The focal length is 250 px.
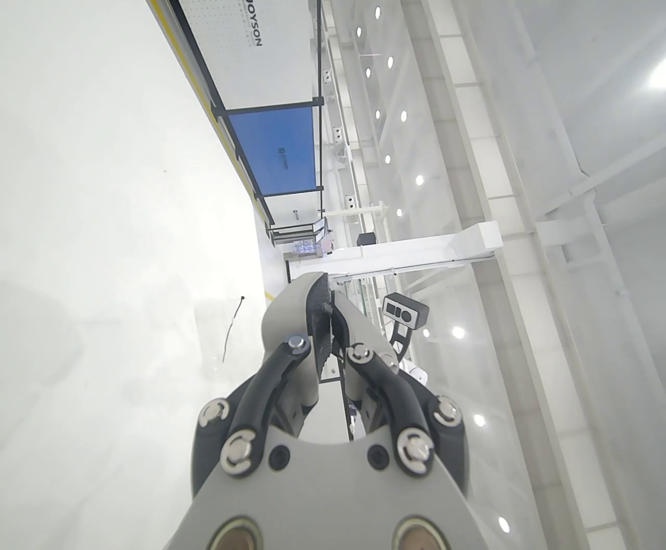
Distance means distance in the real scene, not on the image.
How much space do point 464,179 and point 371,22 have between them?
3629mm

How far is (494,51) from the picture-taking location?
2496 millimetres

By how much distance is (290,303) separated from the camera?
11.3cm

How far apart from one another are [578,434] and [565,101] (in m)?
3.091

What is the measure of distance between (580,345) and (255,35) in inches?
147.23

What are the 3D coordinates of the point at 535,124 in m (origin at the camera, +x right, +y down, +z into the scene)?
(2.040, -1.624, 2.250)

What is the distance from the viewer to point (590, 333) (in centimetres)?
210.6

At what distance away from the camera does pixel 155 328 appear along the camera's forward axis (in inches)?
8.77

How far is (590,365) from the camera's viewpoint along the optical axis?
83.60 inches

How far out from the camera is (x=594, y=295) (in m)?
2.044

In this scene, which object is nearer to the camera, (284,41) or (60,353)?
(60,353)

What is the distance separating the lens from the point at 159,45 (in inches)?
10.74

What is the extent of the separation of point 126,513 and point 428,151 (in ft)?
14.537

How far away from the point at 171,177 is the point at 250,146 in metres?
2.553

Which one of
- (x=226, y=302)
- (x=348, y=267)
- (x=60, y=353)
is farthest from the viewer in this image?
(x=348, y=267)

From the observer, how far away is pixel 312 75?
71.85 inches

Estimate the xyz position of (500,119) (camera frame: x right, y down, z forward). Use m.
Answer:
(1.937, -1.910, 2.590)

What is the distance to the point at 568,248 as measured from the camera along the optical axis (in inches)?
86.95

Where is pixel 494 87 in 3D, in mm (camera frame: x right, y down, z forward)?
(1880, -2289, 2593)

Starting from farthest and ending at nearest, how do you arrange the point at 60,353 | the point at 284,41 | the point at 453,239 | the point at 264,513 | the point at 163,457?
the point at 453,239 > the point at 284,41 > the point at 163,457 > the point at 60,353 > the point at 264,513

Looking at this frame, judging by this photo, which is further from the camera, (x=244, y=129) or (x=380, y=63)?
(x=380, y=63)

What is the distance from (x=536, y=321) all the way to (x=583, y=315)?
36.7cm

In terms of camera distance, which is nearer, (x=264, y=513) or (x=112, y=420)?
(x=264, y=513)
